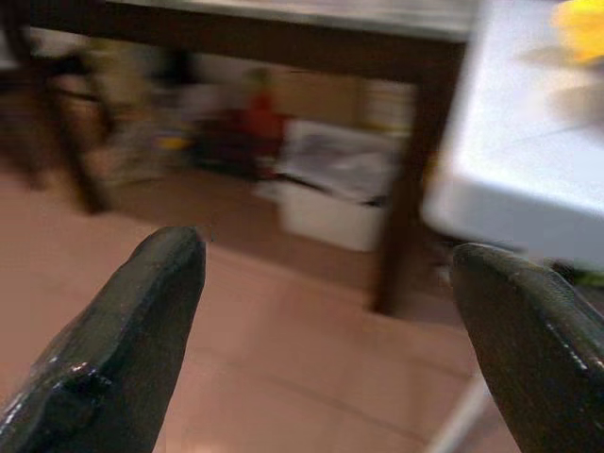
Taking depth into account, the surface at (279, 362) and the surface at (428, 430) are three hundred fifty-two millimetres apart.
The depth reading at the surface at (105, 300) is sixty-six millimetres.
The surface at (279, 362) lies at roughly nine hundred one millimetres from the camera.
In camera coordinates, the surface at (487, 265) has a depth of eighty-seven millimetres.
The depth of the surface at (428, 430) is eight hundred seven millimetres.
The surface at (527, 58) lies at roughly four hundred three millimetres from the camera.
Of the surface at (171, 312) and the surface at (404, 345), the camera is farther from the surface at (404, 345).
